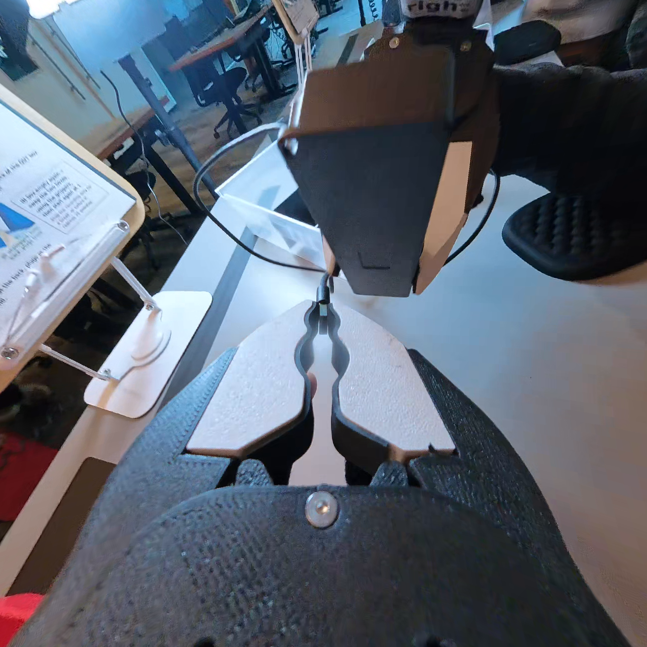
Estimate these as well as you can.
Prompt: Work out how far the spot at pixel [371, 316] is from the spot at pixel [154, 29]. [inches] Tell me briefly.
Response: Around 26.9 in, point to point.

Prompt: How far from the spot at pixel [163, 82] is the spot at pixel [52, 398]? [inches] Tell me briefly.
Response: Around 233.9 in, point to point.

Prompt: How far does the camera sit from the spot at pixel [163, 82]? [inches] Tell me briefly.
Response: Maybe 192.9 in.

